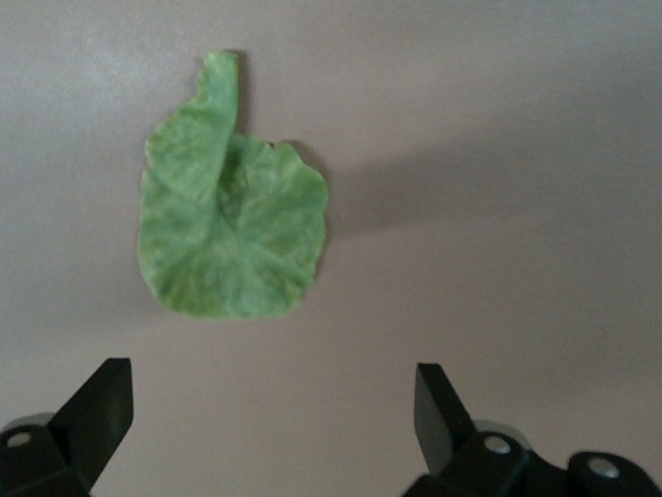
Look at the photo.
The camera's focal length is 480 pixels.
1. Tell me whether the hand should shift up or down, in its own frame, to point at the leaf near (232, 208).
Up.
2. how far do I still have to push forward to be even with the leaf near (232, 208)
4.0 in forward.
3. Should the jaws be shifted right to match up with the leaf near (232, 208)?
no
